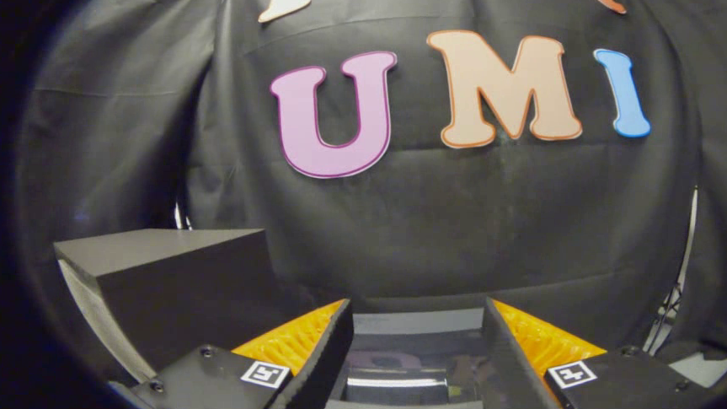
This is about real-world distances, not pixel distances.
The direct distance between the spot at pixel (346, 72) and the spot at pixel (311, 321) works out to 56cm.
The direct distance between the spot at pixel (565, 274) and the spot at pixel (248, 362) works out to 65cm.
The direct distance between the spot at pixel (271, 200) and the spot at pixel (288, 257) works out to 17cm.
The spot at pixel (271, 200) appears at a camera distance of 66cm.
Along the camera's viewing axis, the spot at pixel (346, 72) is 53cm out.
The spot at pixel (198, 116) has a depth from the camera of 64cm.
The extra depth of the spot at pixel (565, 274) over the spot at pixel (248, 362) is 41cm.
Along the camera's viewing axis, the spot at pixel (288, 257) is 67cm out.
